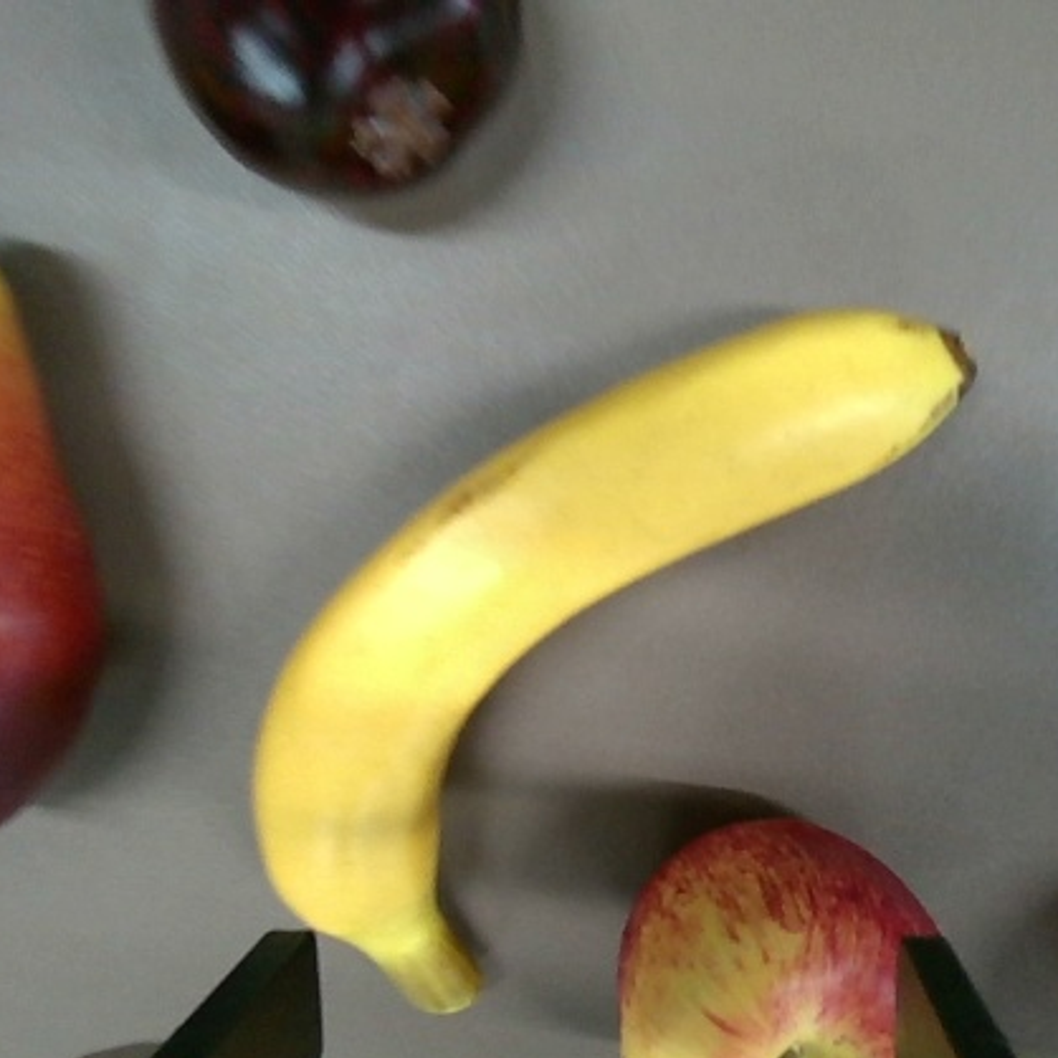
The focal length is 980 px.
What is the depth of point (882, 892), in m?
0.199
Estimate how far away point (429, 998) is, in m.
0.232
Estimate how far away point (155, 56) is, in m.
0.195
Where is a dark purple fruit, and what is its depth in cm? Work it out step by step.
Location: (337, 94)
Opposite edges: (188, 96), (497, 96)
Apparent size = 497 - 188 = 309 px
Real size ≈ 5.0 cm
Depth = focal length × real size / apparent size = 980 × 5.0 / 309 = 15.9 cm
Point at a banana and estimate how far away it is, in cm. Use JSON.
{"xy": [742, 431], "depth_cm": 18.3}
